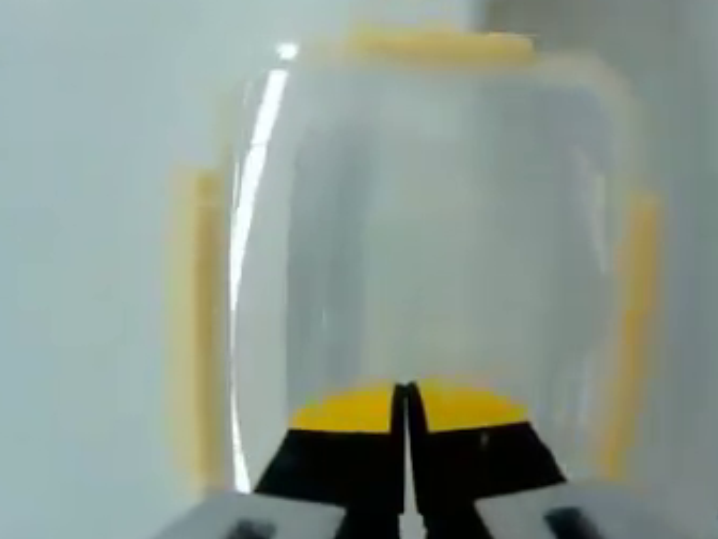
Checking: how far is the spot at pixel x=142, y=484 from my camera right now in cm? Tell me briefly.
Around 24.2 centimetres.
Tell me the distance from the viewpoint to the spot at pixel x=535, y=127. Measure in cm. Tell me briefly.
Roughly 18.8 centimetres.
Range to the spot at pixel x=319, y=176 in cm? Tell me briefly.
Around 20.5 centimetres.
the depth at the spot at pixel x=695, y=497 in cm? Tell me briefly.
Somewhere near 19.3 centimetres.
